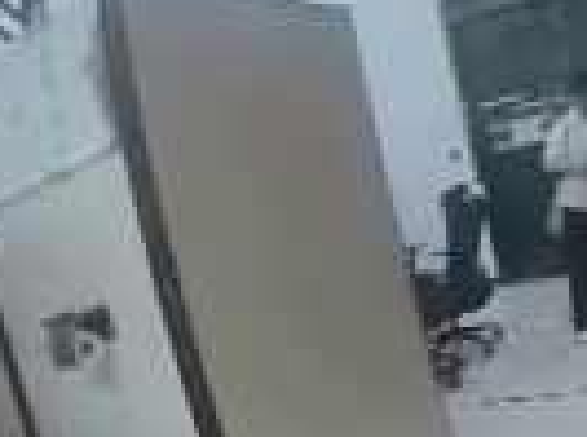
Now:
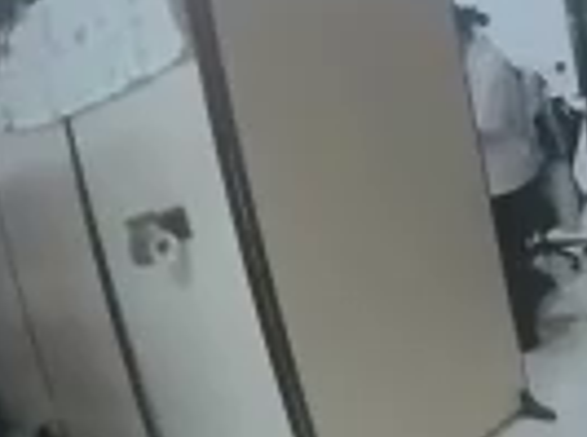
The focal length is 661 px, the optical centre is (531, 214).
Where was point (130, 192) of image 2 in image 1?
[48, 291]
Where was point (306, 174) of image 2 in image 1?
[235, 268]
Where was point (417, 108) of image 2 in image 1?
[338, 199]
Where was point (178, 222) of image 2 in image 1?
[101, 322]
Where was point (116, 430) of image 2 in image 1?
out of view
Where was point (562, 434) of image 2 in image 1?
out of view
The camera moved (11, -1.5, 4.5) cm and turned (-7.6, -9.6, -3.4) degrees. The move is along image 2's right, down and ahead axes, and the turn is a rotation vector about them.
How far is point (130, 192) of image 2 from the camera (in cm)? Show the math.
Match in image 1: (48, 291)
Lens distortion: too large to triangulate
Depth ≈ 183.7 cm
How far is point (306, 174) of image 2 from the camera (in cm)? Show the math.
Match in image 1: (235, 268)
Lens distortion: too large to triangulate
Depth ≈ 172.4 cm
